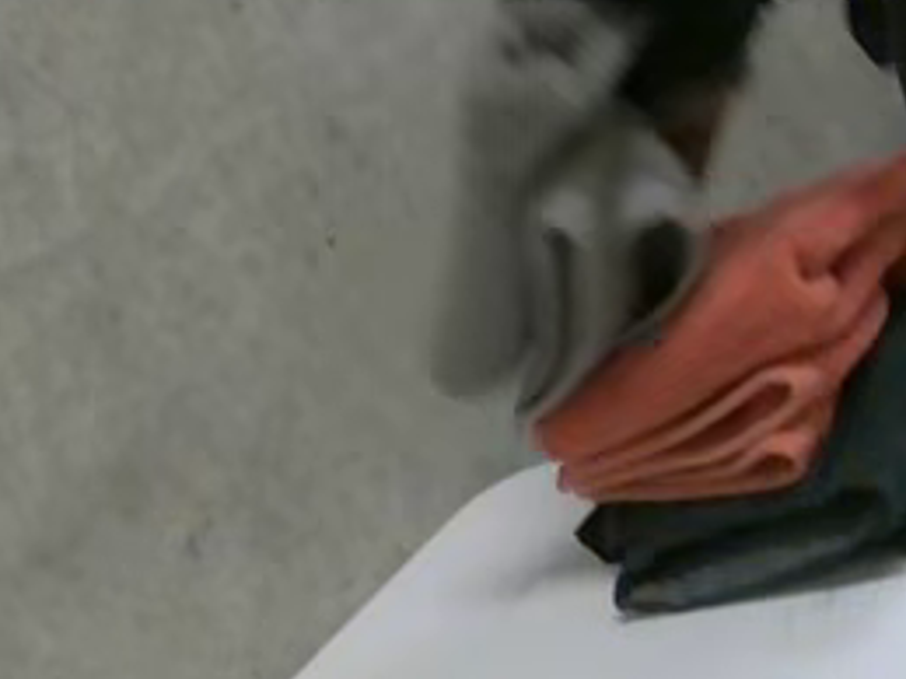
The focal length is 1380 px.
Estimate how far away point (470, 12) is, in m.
1.126
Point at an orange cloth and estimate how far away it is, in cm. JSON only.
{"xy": [711, 411], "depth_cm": 59.7}
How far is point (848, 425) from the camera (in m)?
0.557
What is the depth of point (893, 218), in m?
0.594
